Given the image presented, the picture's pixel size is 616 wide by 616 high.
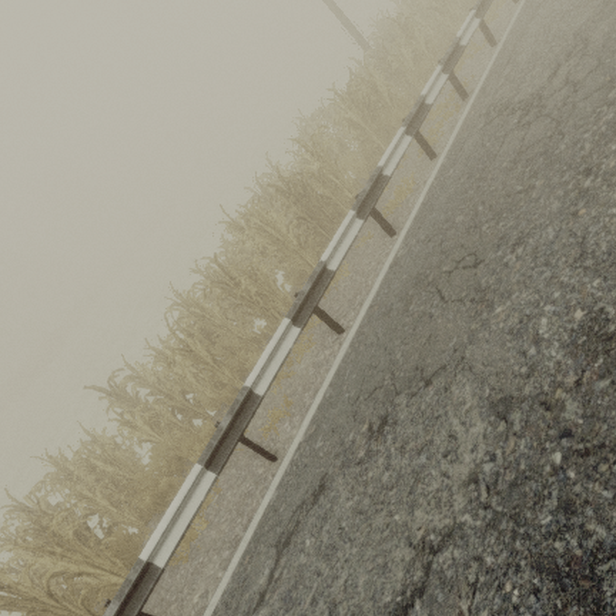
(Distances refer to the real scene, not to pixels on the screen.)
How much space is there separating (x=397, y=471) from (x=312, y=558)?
3.51ft

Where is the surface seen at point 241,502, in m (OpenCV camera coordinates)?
(-0.81, 2.45, 5.72)

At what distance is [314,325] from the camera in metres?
7.56

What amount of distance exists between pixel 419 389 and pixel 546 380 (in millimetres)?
1261

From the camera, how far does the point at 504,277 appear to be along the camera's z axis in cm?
435

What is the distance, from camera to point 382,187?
279 inches

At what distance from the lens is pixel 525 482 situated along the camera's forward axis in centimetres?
283

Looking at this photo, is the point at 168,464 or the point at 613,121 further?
the point at 168,464

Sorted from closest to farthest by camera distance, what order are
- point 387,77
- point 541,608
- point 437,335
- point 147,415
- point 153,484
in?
point 541,608
point 437,335
point 153,484
point 147,415
point 387,77

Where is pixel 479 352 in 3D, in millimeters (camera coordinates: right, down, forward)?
(1543, 404, 3928)

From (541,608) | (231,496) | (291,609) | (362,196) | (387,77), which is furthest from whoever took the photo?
(387,77)

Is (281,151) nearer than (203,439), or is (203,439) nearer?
(203,439)

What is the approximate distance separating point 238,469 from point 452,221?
4.44m

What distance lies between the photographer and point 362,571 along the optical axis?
3379 millimetres

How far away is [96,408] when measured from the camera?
1995cm

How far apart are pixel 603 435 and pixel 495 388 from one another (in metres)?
0.96

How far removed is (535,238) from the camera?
14.3 ft

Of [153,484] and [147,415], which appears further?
[147,415]

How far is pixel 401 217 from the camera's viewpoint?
25.5 feet

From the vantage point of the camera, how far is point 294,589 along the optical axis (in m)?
3.82
